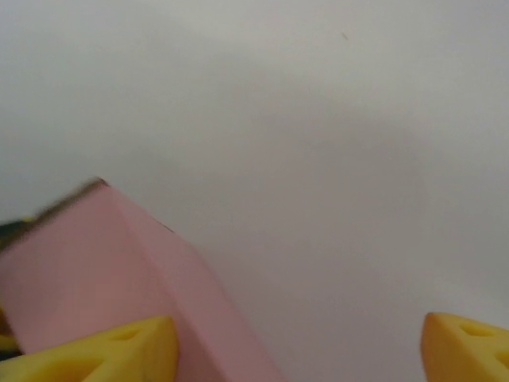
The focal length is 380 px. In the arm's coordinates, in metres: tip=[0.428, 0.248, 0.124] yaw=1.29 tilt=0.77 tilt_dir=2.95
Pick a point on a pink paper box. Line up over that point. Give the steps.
Pink paper box: pixel (97, 266)
Where the gripper would land: (318, 321)
Error right in the image ≈ -0.055 m
Error up in the image ≈ 0.017 m
Image right, in the arm's axes = (cos(yaw), sin(yaw)) = (cos(1.29), sin(1.29)) = (0.277, 0.961)
Image up, in the arm's axes = (-sin(yaw), cos(yaw)) = (-0.961, 0.277)
Move = error right × image right + error up × image up = -0.055 × (0.277, 0.961) + 0.017 × (-0.961, 0.277) = (-0.032, -0.048) m
New position = tip + move = (0.428, 0.248) + (-0.032, -0.048) = (0.396, 0.200) m
Distance to move = √((-0.032)² + (-0.048)²) = 0.058 m
Lined up before the move (within 0.02 m)? 0.058 ≥ 0.02, so no
